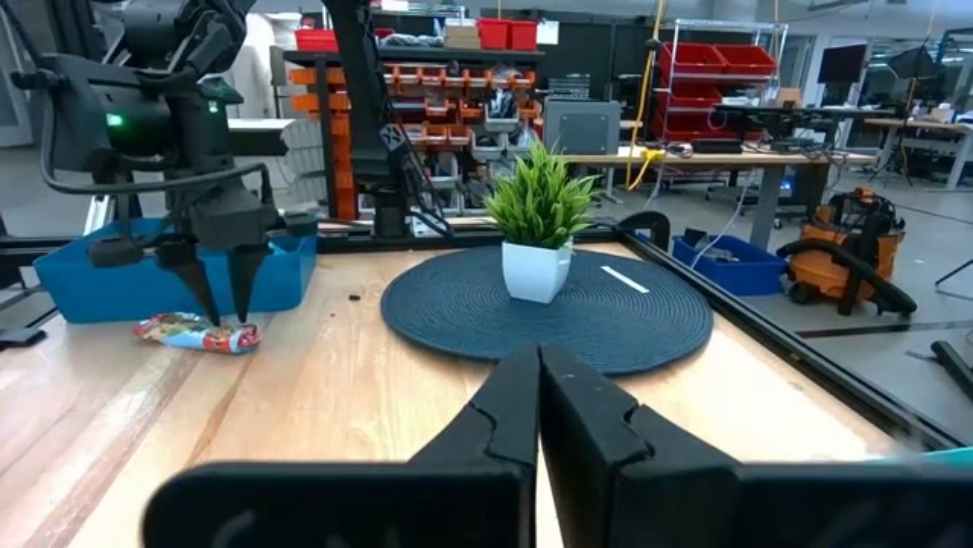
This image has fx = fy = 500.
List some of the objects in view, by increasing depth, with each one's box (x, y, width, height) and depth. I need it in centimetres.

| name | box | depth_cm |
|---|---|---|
| green potted plant | [486, 143, 110, 161] | 52.9 |
| dark round placemat | [382, 247, 331, 127] | 53.7 |
| red plastic bin | [477, 18, 34, 32] | 224.7 |
| red plastic bin | [509, 20, 29, 30] | 227.5 |
| gray metal box | [544, 97, 78, 58] | 239.1 |
| orange vacuum cleaner | [777, 187, 140, 128] | 247.5 |
| blue plastic bin | [672, 236, 114, 61] | 270.4 |
| black computer monitor | [818, 44, 49, 40] | 355.1 |
| red plastic bin | [660, 43, 67, 36] | 460.2 |
| red plastic bin | [660, 84, 62, 26] | 462.9 |
| red plastic bin | [715, 44, 62, 32] | 463.2 |
| black computer monitor | [886, 46, 52, 33] | 466.0 |
| red plastic bin | [652, 113, 85, 29] | 467.8 |

